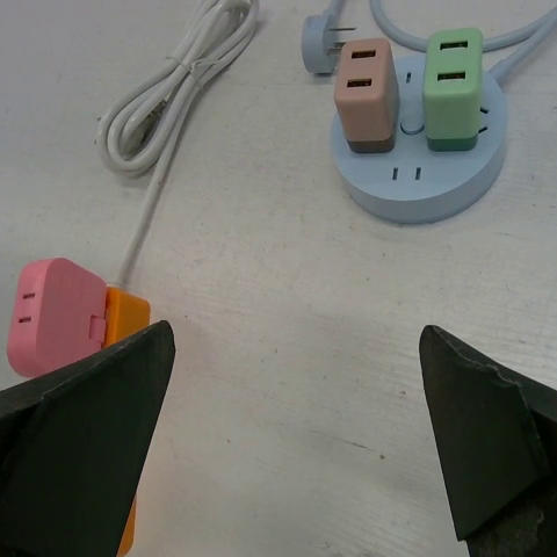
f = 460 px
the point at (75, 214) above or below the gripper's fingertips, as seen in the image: above
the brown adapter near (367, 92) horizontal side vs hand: right
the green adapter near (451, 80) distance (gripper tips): 144 millimetres
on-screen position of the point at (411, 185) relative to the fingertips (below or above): above
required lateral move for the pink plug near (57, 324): left
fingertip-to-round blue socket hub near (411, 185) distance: 136 millimetres
